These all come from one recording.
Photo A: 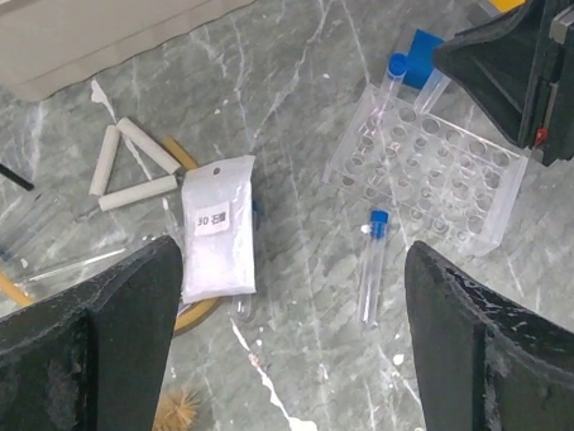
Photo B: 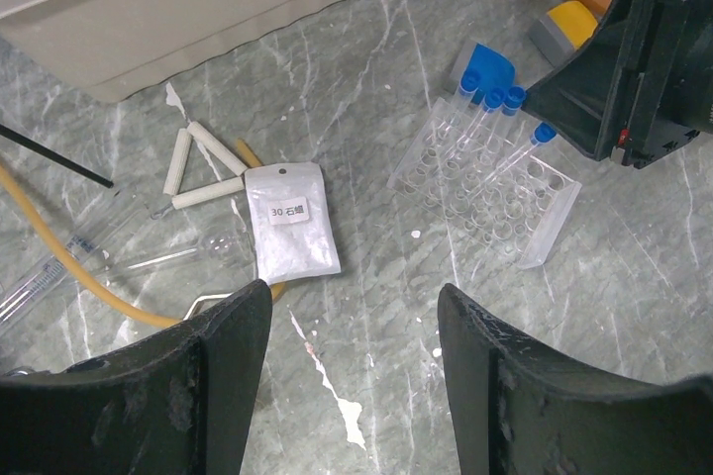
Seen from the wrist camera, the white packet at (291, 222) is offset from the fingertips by 55 millimetres left.
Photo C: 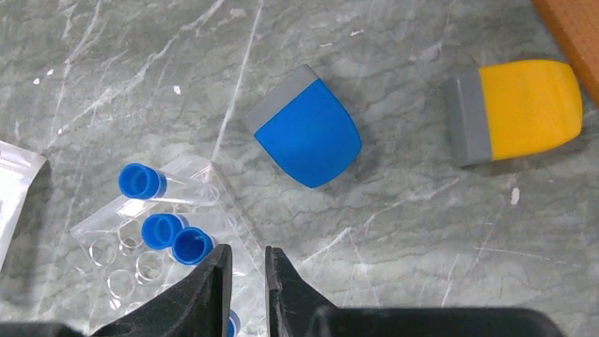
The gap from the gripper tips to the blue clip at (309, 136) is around 78 millimetres.
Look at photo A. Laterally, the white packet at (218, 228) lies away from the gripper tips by 60 millimetres left.
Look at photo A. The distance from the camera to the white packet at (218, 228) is 366 millimetres.
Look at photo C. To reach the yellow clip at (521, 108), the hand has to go right.
